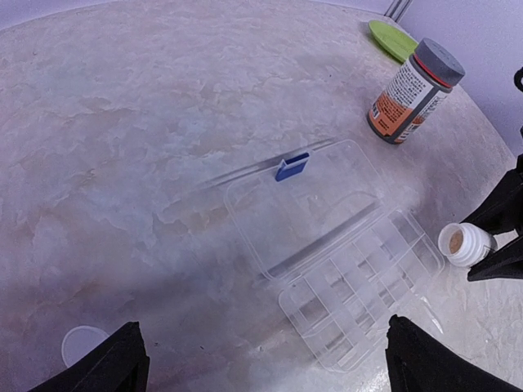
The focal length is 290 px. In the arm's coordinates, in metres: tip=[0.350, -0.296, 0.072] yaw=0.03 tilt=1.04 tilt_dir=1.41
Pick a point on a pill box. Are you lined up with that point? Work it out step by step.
Pill box: at (359, 282)
Going straight down, the gripper lands at: (231, 345)
Offset right in the picture ≈ 0.091 m
Offset up in the picture ≈ 0.041 m
Picture right, in the arm's axes = (cos(yaw), sin(yaw)) = (cos(0.03), sin(0.03)) = (1.000, 0.030)
Picture up, in the arm's axes = (-sin(yaw), cos(yaw)) = (-0.030, 1.000)
Move = offset right × picture right + offset up × picture up = 0.091 × (1.000, 0.030) + 0.041 × (-0.030, 1.000) = (0.090, 0.044) m
Goal = tip + move = (0.350, -0.296) + (0.090, 0.044) = (0.440, -0.252) m
Length of the move = √(0.090² + 0.044²) = 0.100 m
Lined up (within 0.02 m)? 0.100 ≥ 0.02, so no
